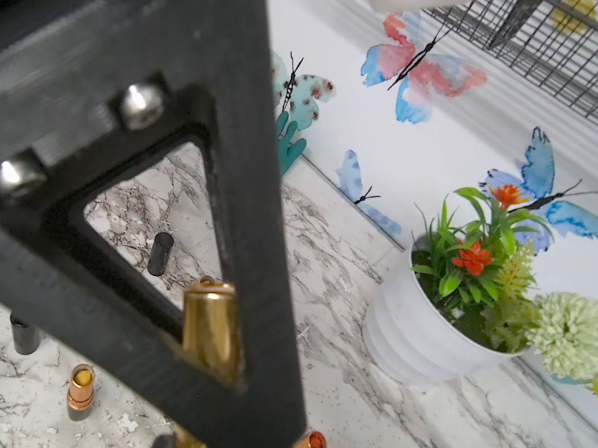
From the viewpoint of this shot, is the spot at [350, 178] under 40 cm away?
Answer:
No.
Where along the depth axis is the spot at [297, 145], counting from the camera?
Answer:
63.9 cm.
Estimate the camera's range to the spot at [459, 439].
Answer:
45.6 cm.
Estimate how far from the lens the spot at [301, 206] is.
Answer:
58.3 cm.
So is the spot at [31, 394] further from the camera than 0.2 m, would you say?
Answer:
Yes.
